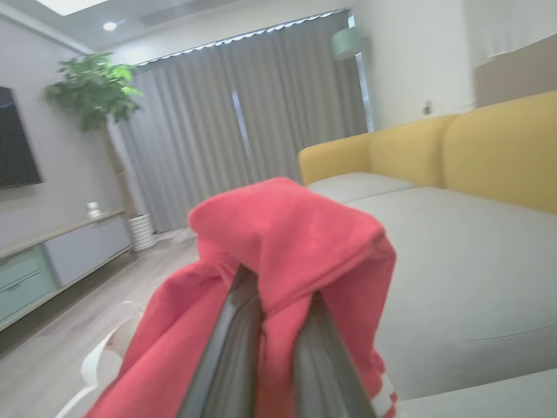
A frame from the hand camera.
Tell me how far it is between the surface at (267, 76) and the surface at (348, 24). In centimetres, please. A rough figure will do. 107 cm
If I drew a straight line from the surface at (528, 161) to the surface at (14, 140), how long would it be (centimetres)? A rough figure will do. 287 cm
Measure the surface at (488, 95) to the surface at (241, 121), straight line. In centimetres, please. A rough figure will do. 256 cm
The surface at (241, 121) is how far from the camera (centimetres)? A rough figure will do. 346 cm
